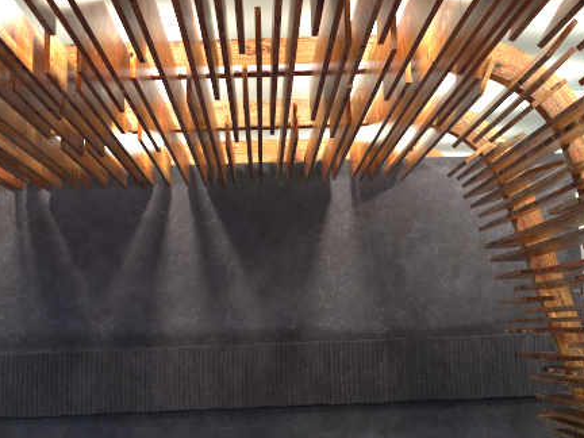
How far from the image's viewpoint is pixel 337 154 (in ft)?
25.3

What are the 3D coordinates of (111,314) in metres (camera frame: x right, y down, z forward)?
(-1.34, 0.69, 9.10)

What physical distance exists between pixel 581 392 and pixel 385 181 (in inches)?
95.6

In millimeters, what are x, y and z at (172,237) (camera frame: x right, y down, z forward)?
(-907, 128, 9165)

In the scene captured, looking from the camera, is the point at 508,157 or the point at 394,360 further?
the point at 394,360

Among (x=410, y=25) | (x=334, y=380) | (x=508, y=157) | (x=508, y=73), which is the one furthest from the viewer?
(x=334, y=380)

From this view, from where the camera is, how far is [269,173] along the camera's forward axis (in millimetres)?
9226

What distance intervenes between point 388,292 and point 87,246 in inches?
90.6

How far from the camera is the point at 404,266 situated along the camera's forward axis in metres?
9.19

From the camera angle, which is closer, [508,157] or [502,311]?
[508,157]

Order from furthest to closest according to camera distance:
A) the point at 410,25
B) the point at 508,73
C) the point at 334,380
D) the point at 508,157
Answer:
the point at 334,380
the point at 508,157
the point at 508,73
the point at 410,25

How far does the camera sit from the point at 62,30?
681 cm

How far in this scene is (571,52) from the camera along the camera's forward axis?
5.08m

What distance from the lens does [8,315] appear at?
9.09 meters

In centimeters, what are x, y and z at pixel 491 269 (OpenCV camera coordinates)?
(151, 37, 920)

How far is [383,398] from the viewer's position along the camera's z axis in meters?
9.07

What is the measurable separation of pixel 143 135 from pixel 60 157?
1036 millimetres

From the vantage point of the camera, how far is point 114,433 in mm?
9031

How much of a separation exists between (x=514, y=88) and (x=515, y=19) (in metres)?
1.09

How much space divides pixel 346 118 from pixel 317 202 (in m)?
2.74

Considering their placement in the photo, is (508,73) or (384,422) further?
(384,422)

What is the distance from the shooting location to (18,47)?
4.64 m

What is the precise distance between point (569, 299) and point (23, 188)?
4.17 metres
